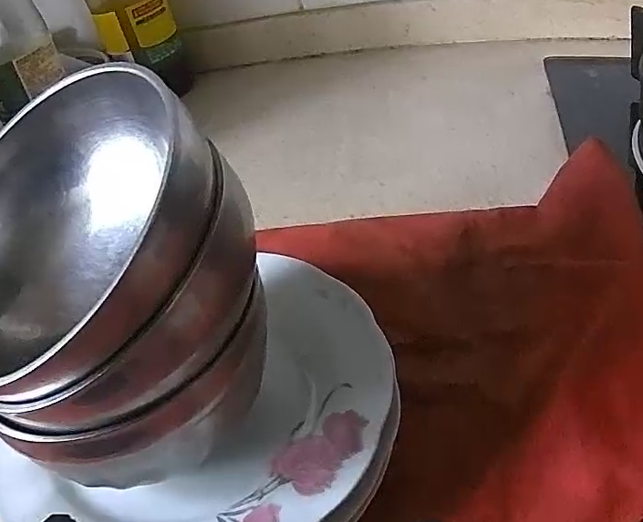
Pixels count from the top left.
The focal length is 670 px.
Q: Which object has the greater depth, pixel (303, 520) or the counter near (419, 140)?
A: From the camera's viewpoint, the farther of pixel (303, 520) and the counter near (419, 140) is the counter near (419, 140).
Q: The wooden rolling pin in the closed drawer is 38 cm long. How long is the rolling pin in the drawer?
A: 38 cm
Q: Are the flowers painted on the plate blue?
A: No, they are pink.
Q: how far away is pixel (538, 142) from the camera in this shot
Measure in cm.
A: Relative to the camera, pixel (538, 142) sits at a depth of 41.9 cm.
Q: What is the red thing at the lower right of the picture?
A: It is a piece of red cloth spread over the counter.
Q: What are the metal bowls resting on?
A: A white floral plate
Q: At what distance from the camera does pixel (552, 114) appear? Measure in cm.
A: The range from the camera to pixel (552, 114) is 44.8 cm.
